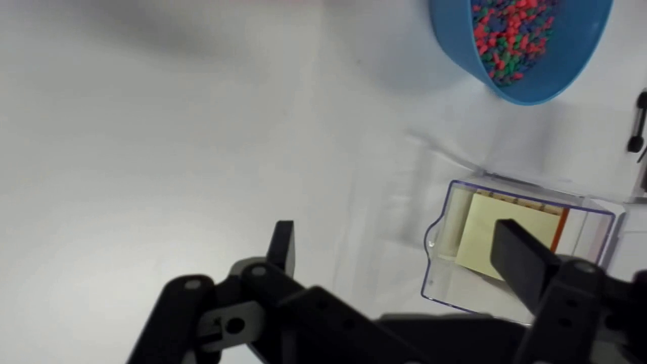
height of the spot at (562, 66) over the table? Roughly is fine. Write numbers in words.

Five centimetres.

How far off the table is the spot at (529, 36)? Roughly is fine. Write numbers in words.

Four centimetres.

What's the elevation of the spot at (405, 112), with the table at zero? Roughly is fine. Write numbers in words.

Zero centimetres.

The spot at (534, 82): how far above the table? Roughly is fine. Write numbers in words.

Four centimetres.

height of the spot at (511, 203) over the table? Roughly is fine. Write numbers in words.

Five centimetres.

